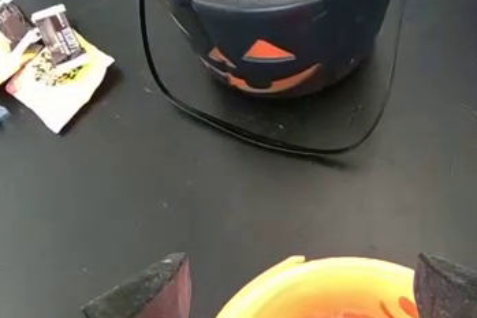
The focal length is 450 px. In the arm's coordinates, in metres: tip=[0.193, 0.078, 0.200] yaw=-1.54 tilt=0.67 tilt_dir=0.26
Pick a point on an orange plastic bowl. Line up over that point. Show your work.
Orange plastic bowl: pixel (301, 290)
Where the gripper would land: (329, 310)
Offset right in the image ≈ -0.011 m
Offset up in the image ≈ 0.007 m
Image right, in the arm's axes = (cos(yaw), sin(yaw)) = (cos(-1.54), sin(-1.54)) = (0.031, -1.000)
Image up, in the arm's axes = (-sin(yaw), cos(yaw)) = (1.000, 0.031)
Move = offset right × image right + offset up × image up = -0.011 × (0.031, -1.000) + 0.007 × (1.000, 0.031) = (0.007, 0.011) m
Target = tip + move = (0.193, 0.078) + (0.007, 0.011) = (0.200, 0.089) m
Length of the move = √(0.007² + 0.011²) = 0.013 m
Lined up before moving (within 0.02 m)? 0.013 < 0.02, so yes
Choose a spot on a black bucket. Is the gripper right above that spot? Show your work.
Black bucket: pixel (283, 45)
Where the gripper would land: (329, 310)
Offset right in the image ≈ -0.018 m
Offset up in the image ≈ 0.144 m
Image right, in the arm's axes = (cos(yaw), sin(yaw)) = (cos(-1.54), sin(-1.54)) = (0.031, -1.000)
Image up, in the arm's axes = (-sin(yaw), cos(yaw)) = (1.000, 0.031)
Move = offset right × image right + offset up × image up = -0.018 × (0.031, -1.000) + 0.144 × (1.000, 0.031) = (0.143, 0.022) m
Target = tip + move = (0.193, 0.078) + (0.143, 0.022) = (0.336, 0.100) m
Length of the move = √(0.143² + 0.022²) = 0.145 m
Lined up (within 0.02 m)? 0.145 ≥ 0.02, so no
